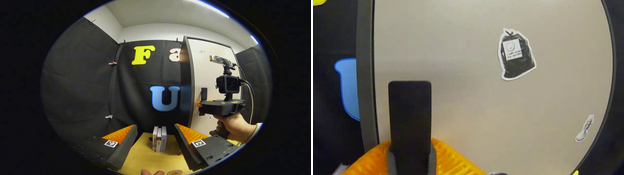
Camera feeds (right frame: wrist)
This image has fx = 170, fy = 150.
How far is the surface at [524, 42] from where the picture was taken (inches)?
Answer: 6.1 in
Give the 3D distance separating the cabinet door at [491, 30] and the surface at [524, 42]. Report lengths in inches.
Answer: 1.5 in
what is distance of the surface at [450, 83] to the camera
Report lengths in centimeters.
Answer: 14.1 cm
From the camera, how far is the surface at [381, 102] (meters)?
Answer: 0.127 m
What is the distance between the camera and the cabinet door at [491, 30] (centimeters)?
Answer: 14.5 cm
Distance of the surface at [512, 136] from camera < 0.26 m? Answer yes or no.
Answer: Yes
